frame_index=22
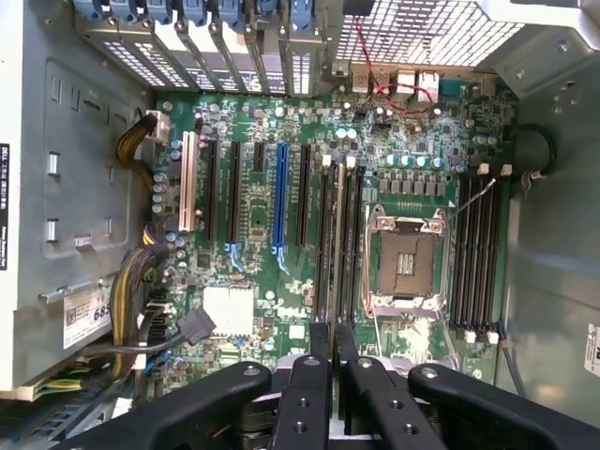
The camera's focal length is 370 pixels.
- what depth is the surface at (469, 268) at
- roughly 33.1 centimetres
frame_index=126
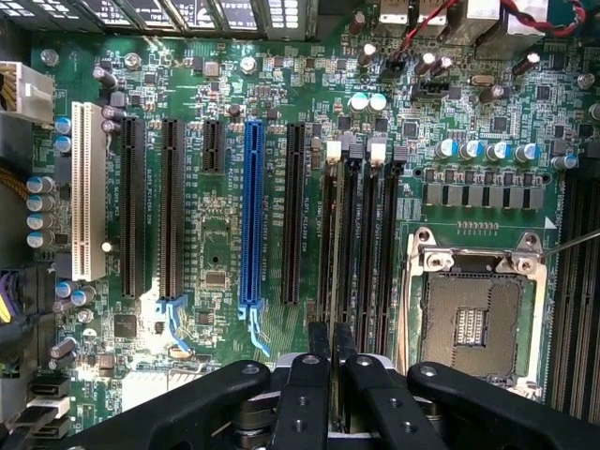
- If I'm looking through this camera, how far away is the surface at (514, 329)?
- roughly 19.2 centimetres
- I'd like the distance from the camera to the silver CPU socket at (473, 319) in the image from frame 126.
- roughly 19.2 centimetres
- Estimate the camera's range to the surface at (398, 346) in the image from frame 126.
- roughly 19.3 centimetres
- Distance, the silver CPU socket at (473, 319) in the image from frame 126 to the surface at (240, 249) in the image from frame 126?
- roughly 12.7 centimetres
